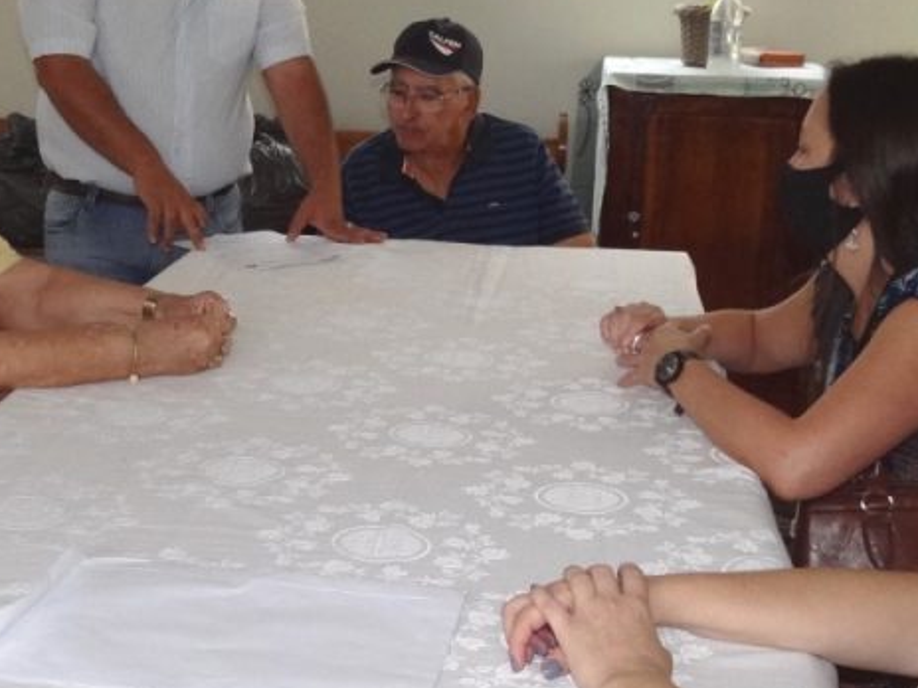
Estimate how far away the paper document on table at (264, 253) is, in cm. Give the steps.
Endpoints: (204, 250), (339, 250)
Real size ≈ 24.0 cm
Apparent size = 339 - 204 = 135 px
Focal length ≈ 1380 px
Depth = focal length * real size / apparent size = 1380 * 24.0 / 135 = 245.3 cm
